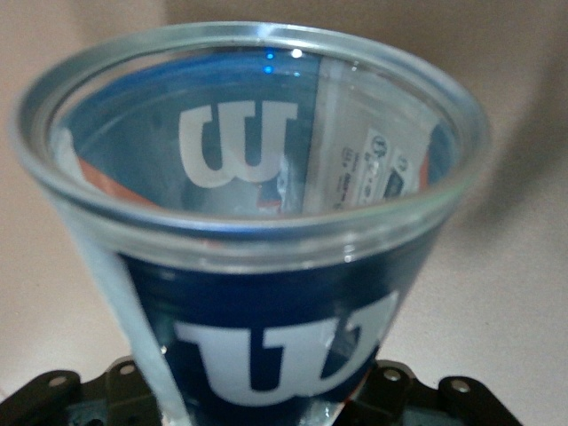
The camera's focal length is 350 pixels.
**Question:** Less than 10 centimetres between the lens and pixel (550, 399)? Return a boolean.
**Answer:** False

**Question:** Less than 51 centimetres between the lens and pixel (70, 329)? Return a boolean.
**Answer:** True

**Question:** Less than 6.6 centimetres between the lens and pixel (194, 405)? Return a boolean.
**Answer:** False

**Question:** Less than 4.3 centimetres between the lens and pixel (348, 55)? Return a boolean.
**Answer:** False

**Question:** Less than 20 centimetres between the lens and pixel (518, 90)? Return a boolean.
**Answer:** True

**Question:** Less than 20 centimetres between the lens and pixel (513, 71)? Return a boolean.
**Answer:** True

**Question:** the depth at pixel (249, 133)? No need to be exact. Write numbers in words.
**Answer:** Thirteen centimetres

